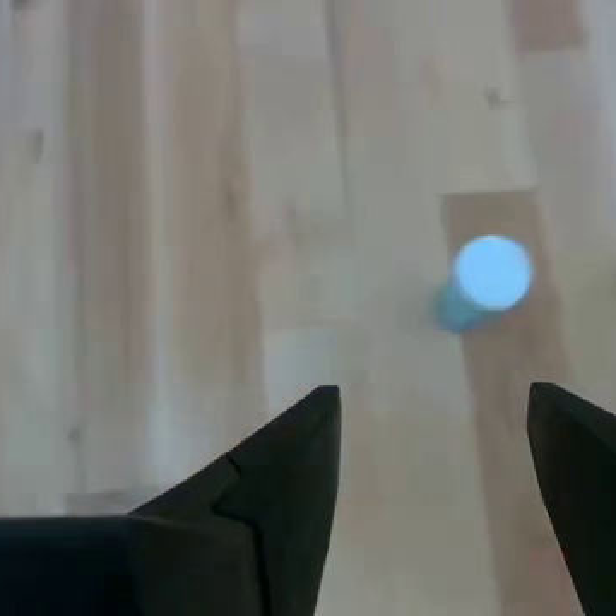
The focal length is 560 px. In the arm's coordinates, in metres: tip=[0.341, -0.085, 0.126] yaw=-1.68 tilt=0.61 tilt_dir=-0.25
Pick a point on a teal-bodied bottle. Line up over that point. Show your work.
Teal-bodied bottle: at (490, 279)
Where the gripper would land: (378, 435)
Offset right in the picture ≈ 0.034 m
Offset up in the picture ≈ 0.051 m
Picture right, in the arm's axes = (cos(yaw), sin(yaw)) = (cos(-1.68), sin(-1.68)) = (-0.109, -0.994)
Picture up, in the arm's axes = (-sin(yaw), cos(yaw)) = (0.994, -0.109)
Move = offset right × picture right + offset up × picture up = 0.034 × (-0.109, -0.994) + 0.051 × (0.994, -0.109) = (0.047, -0.039) m
Goal = tip + move = (0.341, -0.085) + (0.047, -0.039) = (0.388, -0.124) m
Length of the move = √(0.047² + (-0.039)²) = 0.061 m
Lined up before moving (within 0.02 m)? 0.061 ≥ 0.02, so no
